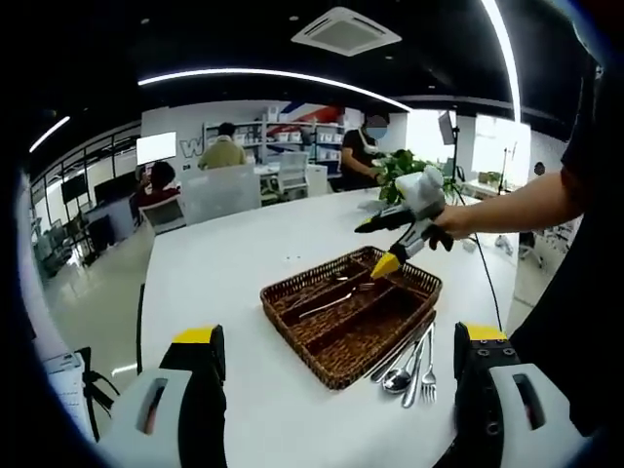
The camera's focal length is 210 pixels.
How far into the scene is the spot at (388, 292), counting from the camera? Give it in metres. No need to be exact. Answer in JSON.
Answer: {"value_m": 0.42}
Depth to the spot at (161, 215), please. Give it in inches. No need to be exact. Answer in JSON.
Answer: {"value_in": 52}
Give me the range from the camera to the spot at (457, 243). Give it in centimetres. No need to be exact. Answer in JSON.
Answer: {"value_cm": 74}
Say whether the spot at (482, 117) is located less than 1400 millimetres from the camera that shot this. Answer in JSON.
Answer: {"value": false}
